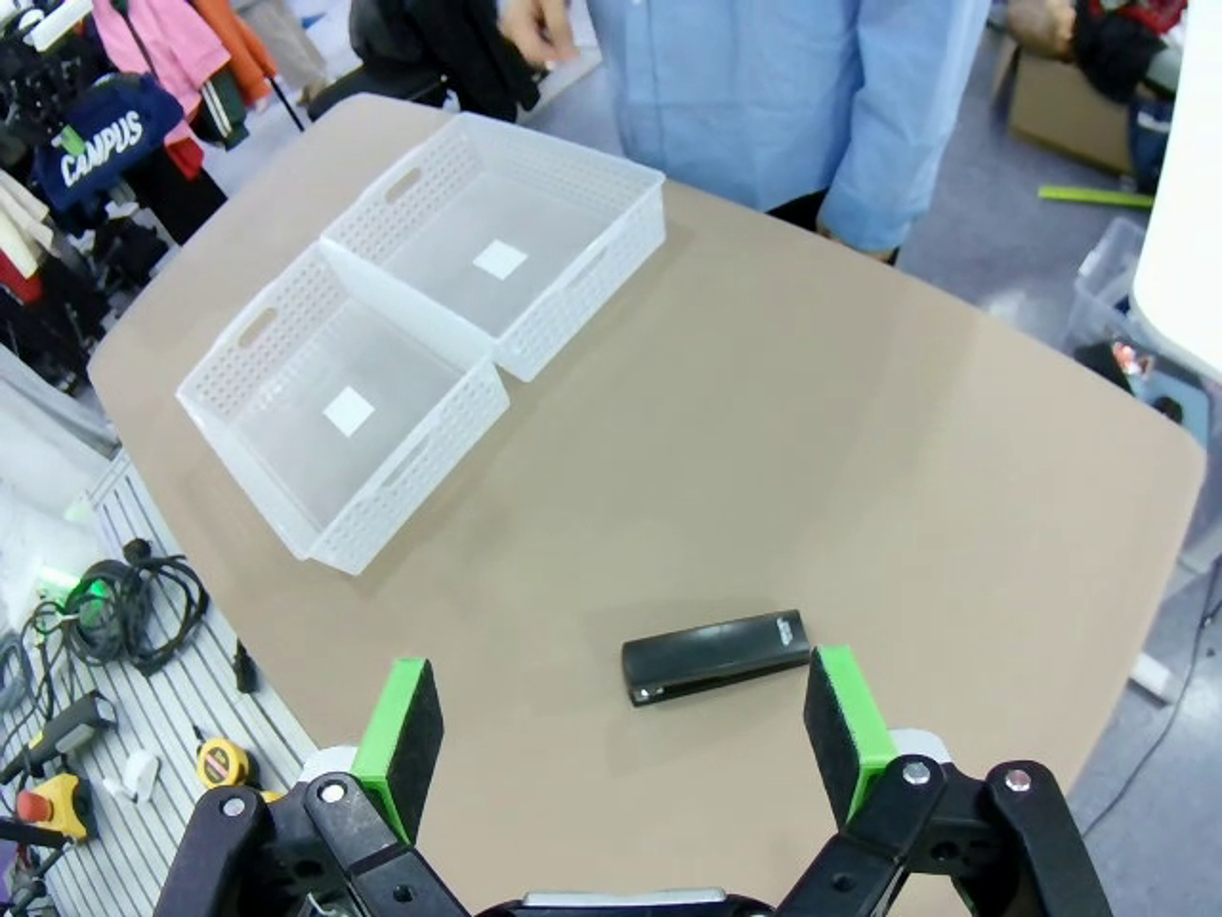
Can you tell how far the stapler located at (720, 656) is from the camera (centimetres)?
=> 40.2 cm.
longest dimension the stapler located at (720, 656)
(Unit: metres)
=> 0.114 m.
